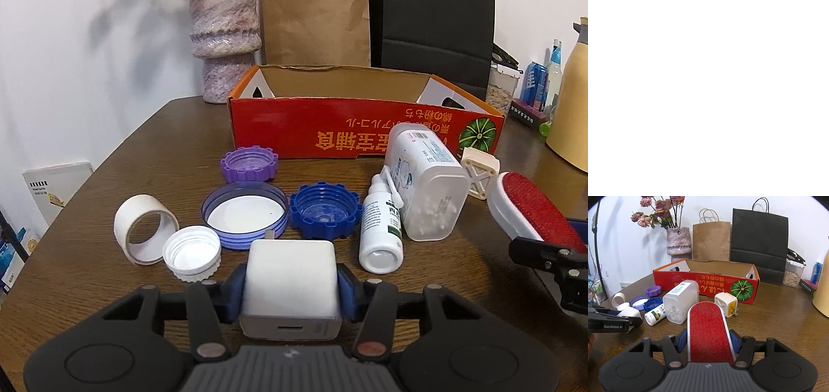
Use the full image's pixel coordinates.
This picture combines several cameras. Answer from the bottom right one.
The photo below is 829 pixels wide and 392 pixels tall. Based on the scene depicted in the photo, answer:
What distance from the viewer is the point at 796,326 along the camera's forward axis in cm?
20.4

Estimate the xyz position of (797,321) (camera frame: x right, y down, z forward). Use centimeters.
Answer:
(22.8, 4.3, 21.9)

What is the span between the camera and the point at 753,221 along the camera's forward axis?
346mm

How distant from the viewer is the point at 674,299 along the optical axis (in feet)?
0.626

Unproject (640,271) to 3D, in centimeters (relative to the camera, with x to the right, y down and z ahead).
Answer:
(-58.4, -28.2, 79.5)

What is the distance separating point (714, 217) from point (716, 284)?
0.448m

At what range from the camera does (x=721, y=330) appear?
12.5 centimetres

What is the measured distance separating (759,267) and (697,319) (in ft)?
1.360

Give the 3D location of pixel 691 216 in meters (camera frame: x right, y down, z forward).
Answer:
(-0.100, -0.506, 0.483)

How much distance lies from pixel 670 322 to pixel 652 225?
52.3 centimetres

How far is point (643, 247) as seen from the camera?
2.204 ft

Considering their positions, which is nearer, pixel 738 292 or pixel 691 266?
pixel 738 292

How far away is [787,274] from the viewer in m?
0.406

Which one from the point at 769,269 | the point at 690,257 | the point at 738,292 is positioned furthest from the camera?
the point at 690,257

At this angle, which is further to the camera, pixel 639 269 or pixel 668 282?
pixel 639 269

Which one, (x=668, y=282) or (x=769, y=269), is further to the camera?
(x=769, y=269)

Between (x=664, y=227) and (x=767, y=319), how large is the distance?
61.6 centimetres

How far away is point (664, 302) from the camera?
0.664 feet

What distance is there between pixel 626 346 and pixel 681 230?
530mm

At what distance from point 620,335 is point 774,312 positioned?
0.373m

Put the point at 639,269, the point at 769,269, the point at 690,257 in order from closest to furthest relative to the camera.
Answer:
1. the point at 769,269
2. the point at 690,257
3. the point at 639,269

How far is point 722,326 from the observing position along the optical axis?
13.0cm

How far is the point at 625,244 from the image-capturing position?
69.3cm
